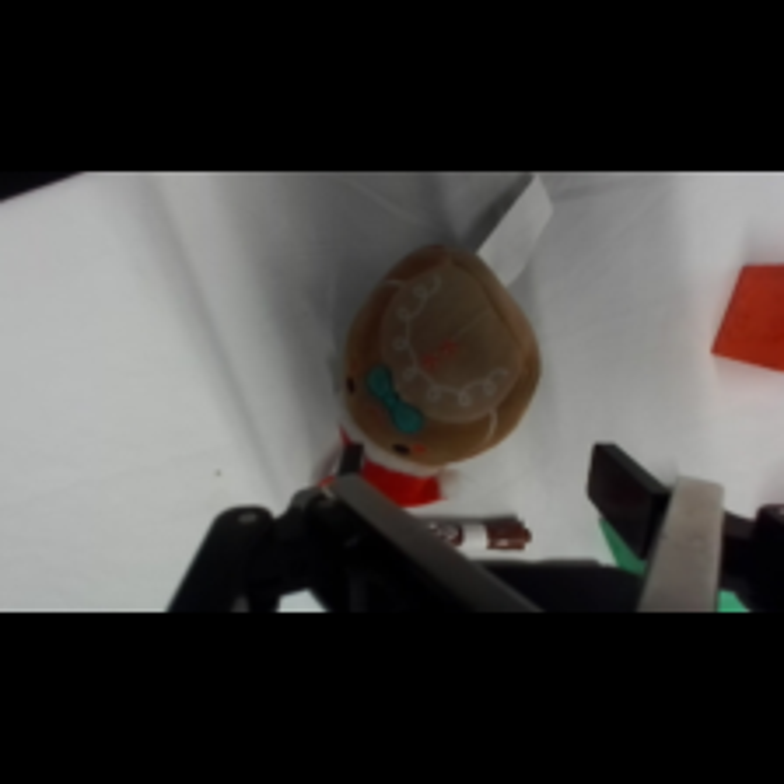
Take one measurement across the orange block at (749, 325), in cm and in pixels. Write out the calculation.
Physical span ~ 5.8 cm
Edge pixels: (749, 267), (749, 362)
Apparent span = 362 - 267 = 95 px
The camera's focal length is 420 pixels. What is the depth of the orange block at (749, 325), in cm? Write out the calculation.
Depth = focal length * physical span / apparent span = 420 * 5.8 / 95 = 25.6 cm
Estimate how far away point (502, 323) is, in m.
0.182
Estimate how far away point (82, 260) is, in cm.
24.1
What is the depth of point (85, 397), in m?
0.260
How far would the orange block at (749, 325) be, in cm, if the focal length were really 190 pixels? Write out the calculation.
Depth = focal length * physical span / apparent span = 190 * 5.8 / 95 = 11.6 cm
